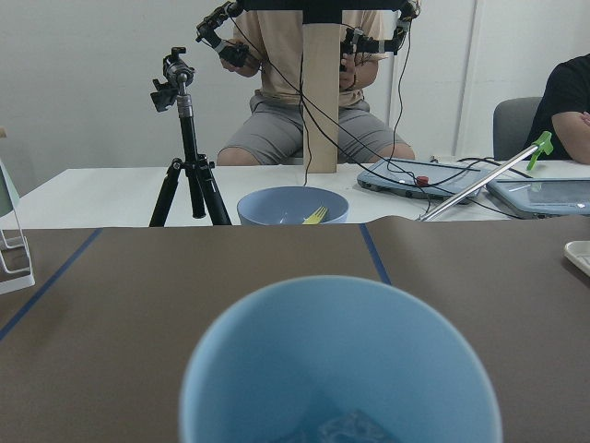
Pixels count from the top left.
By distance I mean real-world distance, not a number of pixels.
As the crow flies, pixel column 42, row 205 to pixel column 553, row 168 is 1.381 meters.
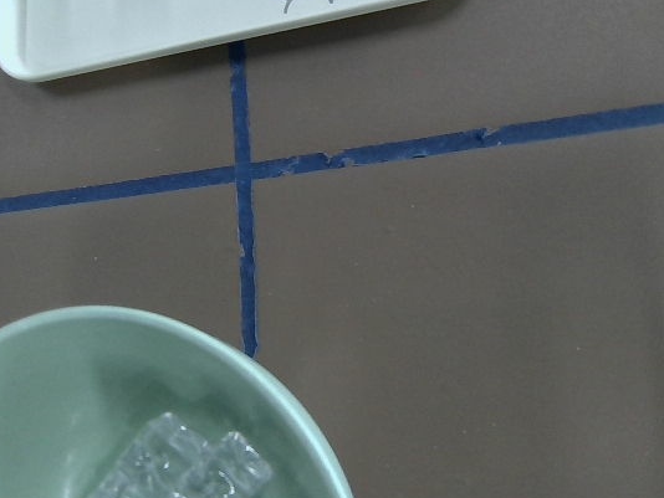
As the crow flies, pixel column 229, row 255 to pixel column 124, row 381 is 0.134 meters.
